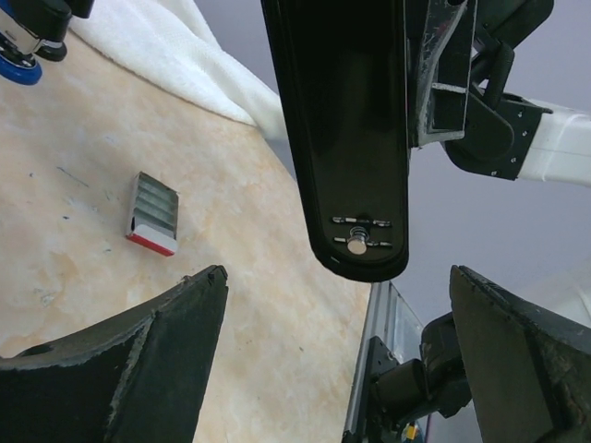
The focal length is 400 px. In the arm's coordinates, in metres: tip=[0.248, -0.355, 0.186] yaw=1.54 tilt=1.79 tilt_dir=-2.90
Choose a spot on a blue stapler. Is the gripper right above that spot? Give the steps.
Blue stapler: pixel (10, 29)
Spot straight below the gripper: (336, 273)
Offset right in the picture ≈ -0.200 m
Offset up in the picture ≈ 0.191 m
Picture right, in the arm's axes = (cos(yaw), sin(yaw)) = (cos(1.54), sin(1.54)) = (0.031, 1.000)
Picture up, in the arm's axes = (-sin(yaw), cos(yaw)) = (-1.000, 0.031)
Move = offset right · picture right + offset up · picture up = -0.200 · (0.031, 1.000) + 0.191 · (-1.000, 0.031) = (-0.197, -0.194) m
Target = tip + move = (0.248, -0.355) + (-0.197, -0.194) = (0.051, -0.549) m
Distance to move = √((-0.197)² + (-0.194)²) = 0.276 m
Lined up (within 0.02 m)? 0.276 ≥ 0.02, so no
